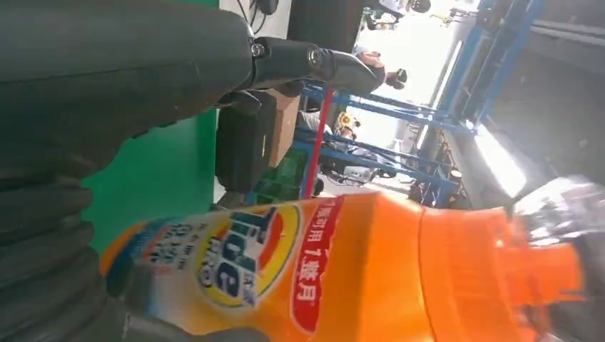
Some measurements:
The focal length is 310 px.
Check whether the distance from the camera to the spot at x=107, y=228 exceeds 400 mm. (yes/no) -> yes
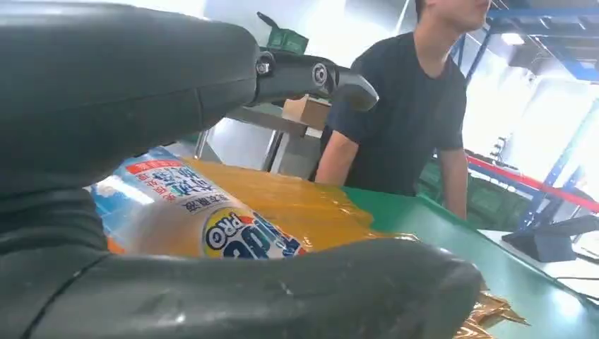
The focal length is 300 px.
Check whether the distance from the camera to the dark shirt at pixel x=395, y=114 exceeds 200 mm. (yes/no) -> yes
